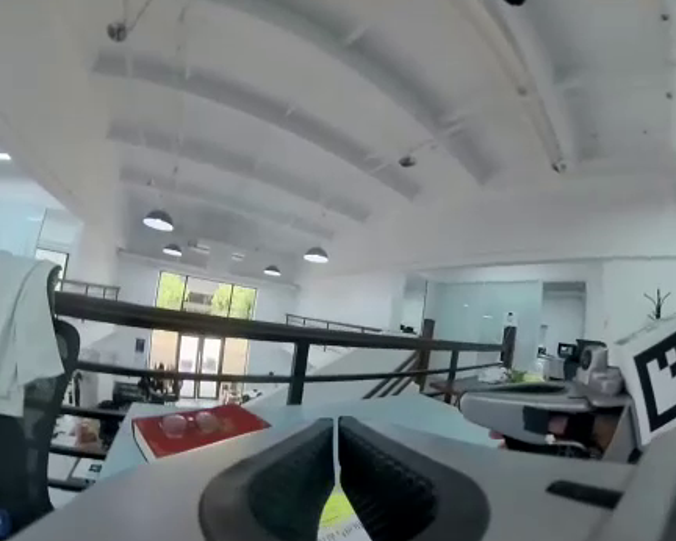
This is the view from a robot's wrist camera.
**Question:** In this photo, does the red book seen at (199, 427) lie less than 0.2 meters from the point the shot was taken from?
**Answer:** no

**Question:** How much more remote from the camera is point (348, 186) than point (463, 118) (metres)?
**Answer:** 2.20 meters

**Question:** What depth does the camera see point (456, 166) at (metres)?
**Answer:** 3.56 meters

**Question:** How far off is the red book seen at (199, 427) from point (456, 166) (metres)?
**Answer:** 4.38 meters

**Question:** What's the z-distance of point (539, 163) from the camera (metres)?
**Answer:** 2.83 meters

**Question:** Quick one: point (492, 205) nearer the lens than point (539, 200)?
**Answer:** no

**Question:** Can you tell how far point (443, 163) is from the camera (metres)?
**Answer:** 3.58 meters

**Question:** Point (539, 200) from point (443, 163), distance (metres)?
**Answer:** 1.59 meters

